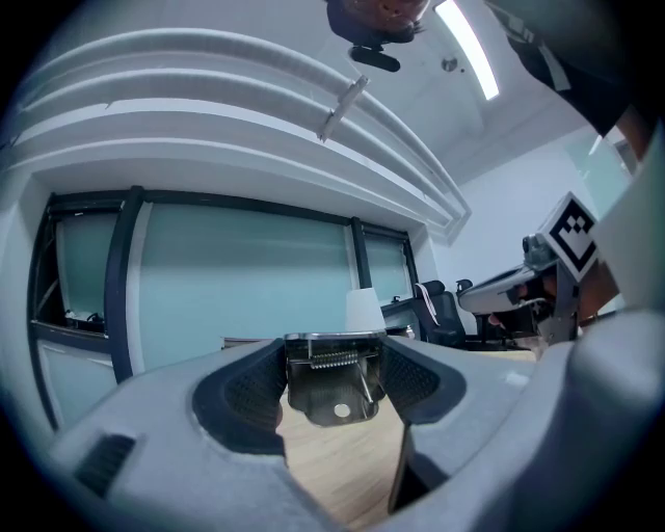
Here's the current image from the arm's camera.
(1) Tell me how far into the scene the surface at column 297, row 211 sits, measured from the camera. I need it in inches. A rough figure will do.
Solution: About 46 inches.
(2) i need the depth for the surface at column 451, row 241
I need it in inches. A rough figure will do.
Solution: Estimated at 88 inches.
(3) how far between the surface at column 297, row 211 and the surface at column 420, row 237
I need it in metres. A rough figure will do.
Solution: Approximately 1.51 metres.
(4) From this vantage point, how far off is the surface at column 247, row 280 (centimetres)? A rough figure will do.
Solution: Around 90 centimetres.
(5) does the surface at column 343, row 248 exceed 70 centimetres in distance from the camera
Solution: yes
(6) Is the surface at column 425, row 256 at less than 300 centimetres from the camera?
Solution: yes
